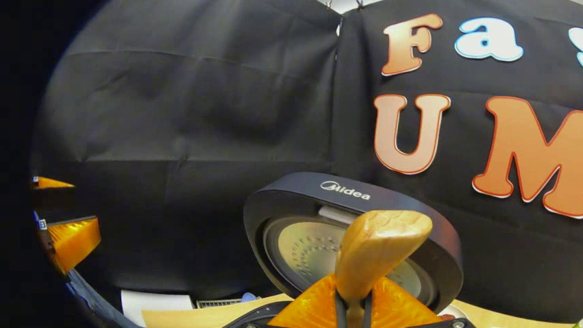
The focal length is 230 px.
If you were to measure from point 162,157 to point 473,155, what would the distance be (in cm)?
94.9

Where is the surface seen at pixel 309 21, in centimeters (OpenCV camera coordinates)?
(3.0, -81.1, 90.5)

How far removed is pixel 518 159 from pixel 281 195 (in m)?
0.599

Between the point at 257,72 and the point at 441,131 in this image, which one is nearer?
the point at 441,131

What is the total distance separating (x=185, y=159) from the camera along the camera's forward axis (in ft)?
2.280

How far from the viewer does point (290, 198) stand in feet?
0.466

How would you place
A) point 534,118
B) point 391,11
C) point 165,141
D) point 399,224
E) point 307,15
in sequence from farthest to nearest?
point 307,15 → point 391,11 → point 165,141 → point 534,118 → point 399,224

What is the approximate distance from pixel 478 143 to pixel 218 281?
1075 millimetres

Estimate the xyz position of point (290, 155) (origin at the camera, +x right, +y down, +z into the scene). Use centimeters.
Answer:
(-0.6, -4.0, 89.1)

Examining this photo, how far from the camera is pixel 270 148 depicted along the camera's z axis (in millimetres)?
849

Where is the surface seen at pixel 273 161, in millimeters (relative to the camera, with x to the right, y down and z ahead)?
(-70, -12, 857)

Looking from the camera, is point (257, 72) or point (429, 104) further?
point (257, 72)

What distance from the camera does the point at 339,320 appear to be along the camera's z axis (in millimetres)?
73

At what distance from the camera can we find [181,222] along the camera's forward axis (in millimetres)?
696

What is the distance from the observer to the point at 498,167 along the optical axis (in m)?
0.388

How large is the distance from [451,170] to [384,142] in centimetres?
28.4

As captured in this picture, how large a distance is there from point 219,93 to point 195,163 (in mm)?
285

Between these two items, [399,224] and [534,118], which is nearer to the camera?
[399,224]

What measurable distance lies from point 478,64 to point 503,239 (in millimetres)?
603

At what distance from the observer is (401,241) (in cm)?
7.4

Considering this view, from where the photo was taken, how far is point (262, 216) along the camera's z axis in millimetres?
168

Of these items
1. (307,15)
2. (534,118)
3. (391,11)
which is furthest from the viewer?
(307,15)

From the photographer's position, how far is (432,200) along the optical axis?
0.561 metres
